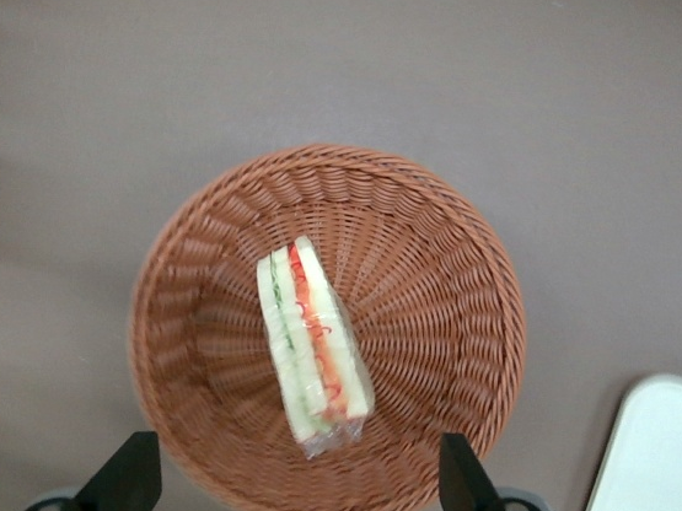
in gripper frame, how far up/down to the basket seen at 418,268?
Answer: It's 3.0 cm up in the gripper's frame.
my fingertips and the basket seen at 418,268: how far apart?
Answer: 24.4 cm in a straight line.
